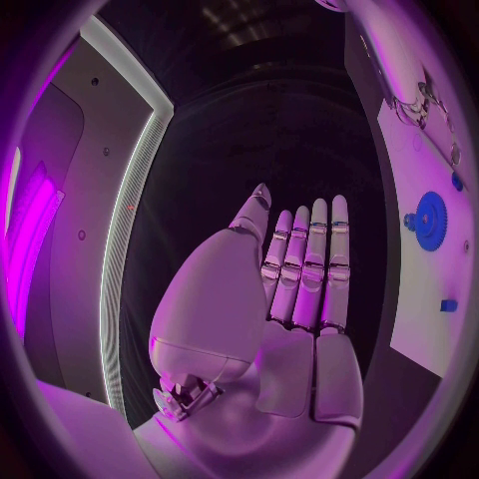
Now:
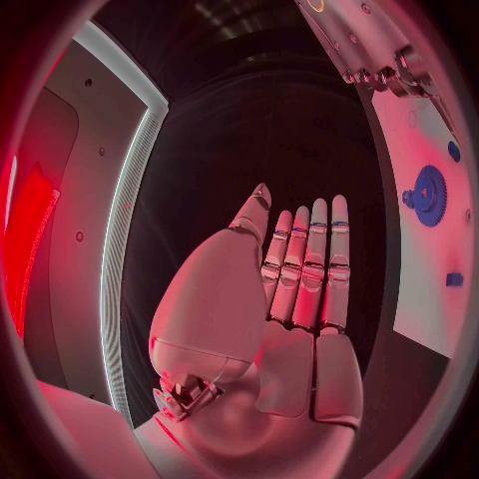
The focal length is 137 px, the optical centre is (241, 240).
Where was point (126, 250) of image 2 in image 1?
[127, 251]
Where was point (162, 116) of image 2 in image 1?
[167, 119]
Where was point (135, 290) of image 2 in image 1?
[135, 292]
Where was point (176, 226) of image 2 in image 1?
[178, 230]
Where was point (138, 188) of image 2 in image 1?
[141, 189]
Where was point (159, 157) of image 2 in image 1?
[163, 160]
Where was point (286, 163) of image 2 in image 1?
[290, 173]
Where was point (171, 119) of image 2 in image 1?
[176, 123]
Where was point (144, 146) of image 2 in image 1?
[148, 148]
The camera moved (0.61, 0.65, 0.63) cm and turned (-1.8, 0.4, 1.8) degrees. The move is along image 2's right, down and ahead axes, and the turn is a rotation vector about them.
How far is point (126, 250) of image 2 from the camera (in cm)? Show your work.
Match in image 1: (127, 251)
Lens distortion: too large to triangulate
Depth by eye ≈ 102.7 cm
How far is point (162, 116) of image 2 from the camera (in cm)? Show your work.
Match in image 1: (167, 119)
Lens distortion: too large to triangulate
Depth by eye ≈ 123.6 cm
